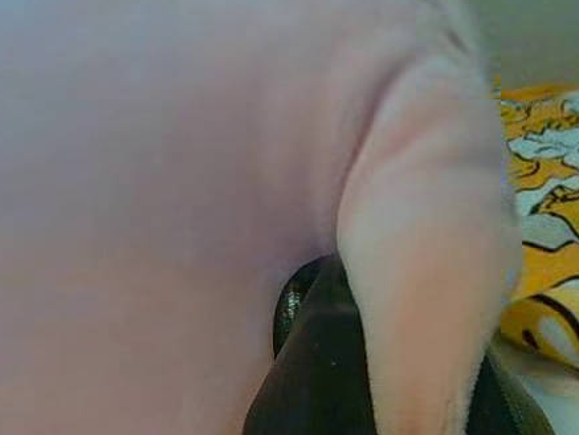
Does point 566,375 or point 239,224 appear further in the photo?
point 566,375

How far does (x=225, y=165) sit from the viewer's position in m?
0.101

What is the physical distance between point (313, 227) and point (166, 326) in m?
0.033

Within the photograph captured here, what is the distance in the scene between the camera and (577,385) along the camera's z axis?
31.0 cm

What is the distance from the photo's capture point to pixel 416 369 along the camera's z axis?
5.8 cm

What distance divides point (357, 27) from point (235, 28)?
24mm

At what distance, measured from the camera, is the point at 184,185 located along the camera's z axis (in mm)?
100

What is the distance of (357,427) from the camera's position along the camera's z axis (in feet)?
0.179

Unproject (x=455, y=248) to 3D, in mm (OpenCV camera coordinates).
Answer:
(21, 4, 65)

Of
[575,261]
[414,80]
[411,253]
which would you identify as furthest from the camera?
[575,261]

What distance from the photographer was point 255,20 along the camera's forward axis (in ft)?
0.343

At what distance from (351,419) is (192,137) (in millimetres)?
62

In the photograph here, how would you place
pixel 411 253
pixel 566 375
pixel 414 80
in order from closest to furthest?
pixel 411 253 < pixel 414 80 < pixel 566 375

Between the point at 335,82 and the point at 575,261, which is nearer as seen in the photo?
the point at 335,82

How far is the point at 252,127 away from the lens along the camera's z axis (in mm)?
100

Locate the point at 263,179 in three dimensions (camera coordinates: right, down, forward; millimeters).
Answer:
(-5, -7, 103)

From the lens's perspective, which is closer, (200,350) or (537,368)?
(200,350)

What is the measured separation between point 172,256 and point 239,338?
20 millimetres

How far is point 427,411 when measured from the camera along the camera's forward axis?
5.6 centimetres

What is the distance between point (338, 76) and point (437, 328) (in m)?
0.058

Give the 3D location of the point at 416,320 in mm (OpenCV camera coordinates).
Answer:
(15, 12, 61)

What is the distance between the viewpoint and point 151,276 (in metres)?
0.101
